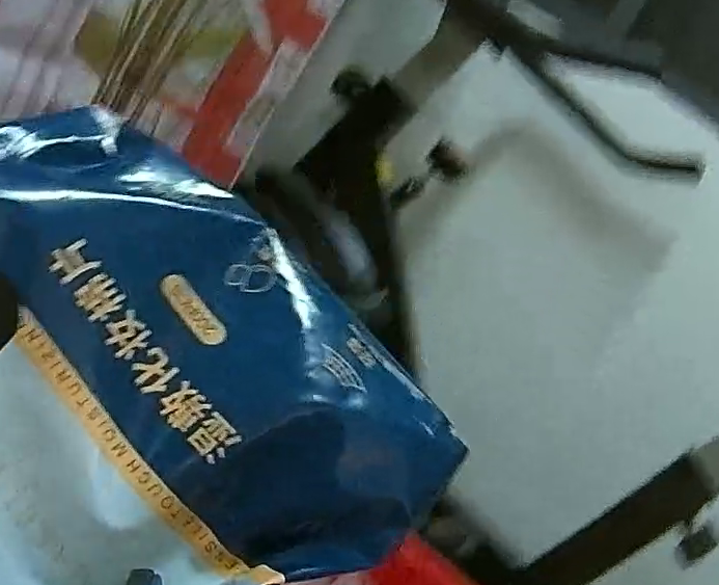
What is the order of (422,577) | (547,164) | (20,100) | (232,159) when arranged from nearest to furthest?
(422,577)
(20,100)
(232,159)
(547,164)

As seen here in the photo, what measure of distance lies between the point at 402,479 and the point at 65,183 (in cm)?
9.6

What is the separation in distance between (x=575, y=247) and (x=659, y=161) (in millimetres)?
197

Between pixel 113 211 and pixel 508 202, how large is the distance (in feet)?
3.53

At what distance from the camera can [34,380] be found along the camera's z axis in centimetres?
14.9

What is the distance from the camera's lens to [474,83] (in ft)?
4.06

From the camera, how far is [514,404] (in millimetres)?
1153

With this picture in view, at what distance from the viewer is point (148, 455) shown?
149mm

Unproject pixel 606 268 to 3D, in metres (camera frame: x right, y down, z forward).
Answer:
(0.367, -0.043, 1.113)

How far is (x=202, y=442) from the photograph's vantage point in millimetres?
150

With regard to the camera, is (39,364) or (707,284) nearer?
(39,364)

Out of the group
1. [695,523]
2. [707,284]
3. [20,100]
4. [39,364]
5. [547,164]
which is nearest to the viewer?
[39,364]

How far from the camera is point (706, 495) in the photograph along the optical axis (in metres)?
0.76

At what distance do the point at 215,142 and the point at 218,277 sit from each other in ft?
2.49

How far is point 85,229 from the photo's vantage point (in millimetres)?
156

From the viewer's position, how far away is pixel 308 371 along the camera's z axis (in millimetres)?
157

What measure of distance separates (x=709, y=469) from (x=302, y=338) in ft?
2.41

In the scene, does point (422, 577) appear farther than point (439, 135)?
No

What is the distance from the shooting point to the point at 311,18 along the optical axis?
0.87m

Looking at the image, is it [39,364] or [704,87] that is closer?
[39,364]

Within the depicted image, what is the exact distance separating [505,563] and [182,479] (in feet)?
2.56

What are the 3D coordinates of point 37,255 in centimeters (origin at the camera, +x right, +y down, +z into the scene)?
(-6.6, -0.9, 15.0)

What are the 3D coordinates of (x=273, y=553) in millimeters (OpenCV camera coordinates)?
(-16, 51, 146)
